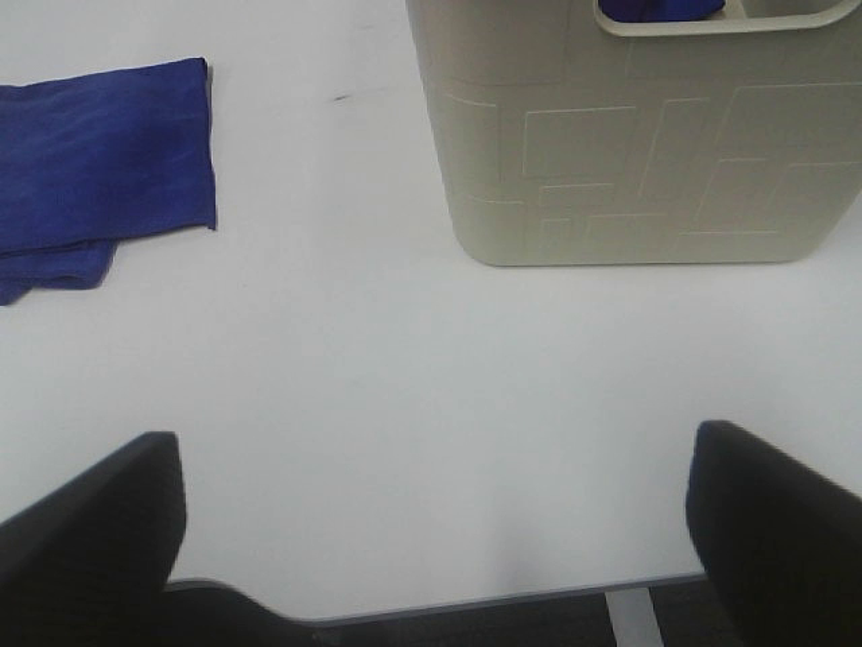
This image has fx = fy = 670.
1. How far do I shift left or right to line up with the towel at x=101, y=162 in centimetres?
left by 21.9 cm
